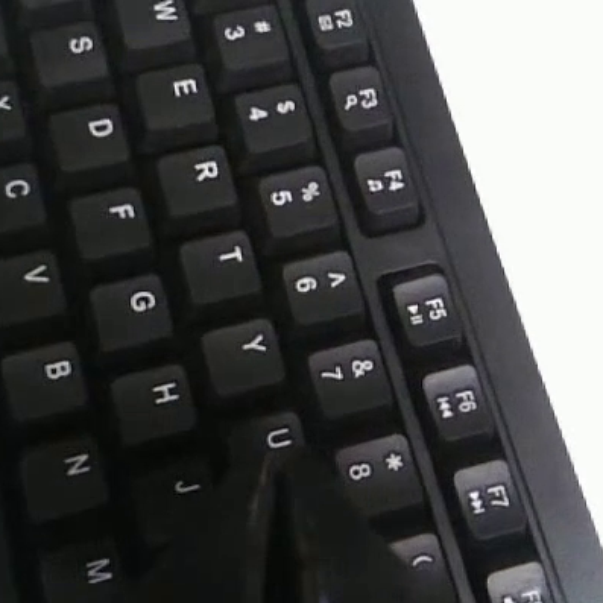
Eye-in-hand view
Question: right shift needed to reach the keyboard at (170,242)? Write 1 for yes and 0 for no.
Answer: 0

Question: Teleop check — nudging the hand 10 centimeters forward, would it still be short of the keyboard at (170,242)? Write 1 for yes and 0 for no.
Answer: 0

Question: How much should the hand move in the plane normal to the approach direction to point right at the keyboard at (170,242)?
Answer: left by 2.1 centimeters, up by 3.7 centimeters

